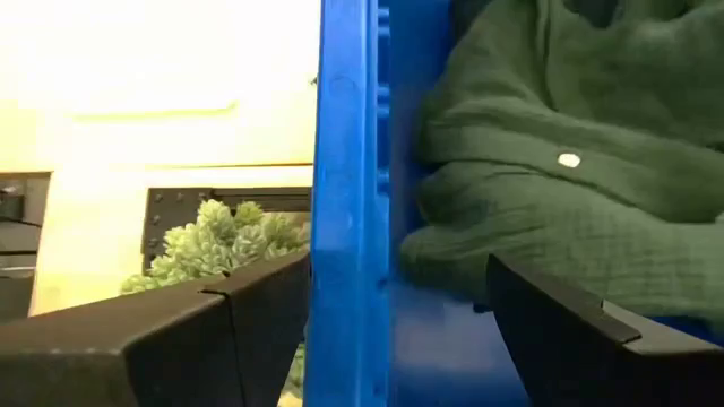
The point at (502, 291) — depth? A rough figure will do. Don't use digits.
ten centimetres
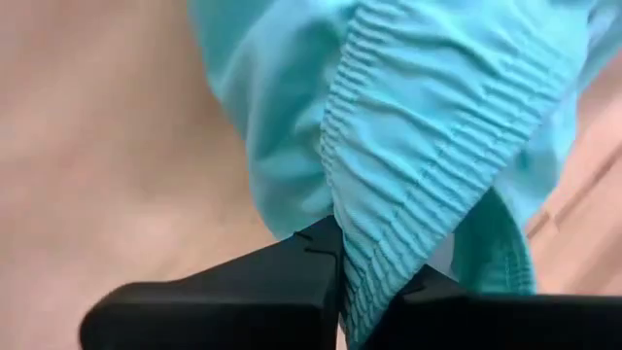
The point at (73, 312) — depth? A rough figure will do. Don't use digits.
sixteen centimetres
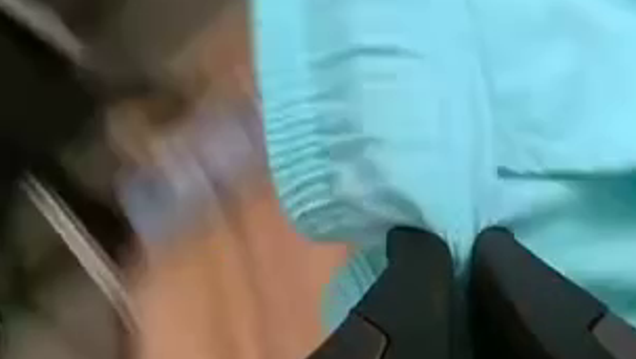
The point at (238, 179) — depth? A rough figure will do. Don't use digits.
seventy-four centimetres
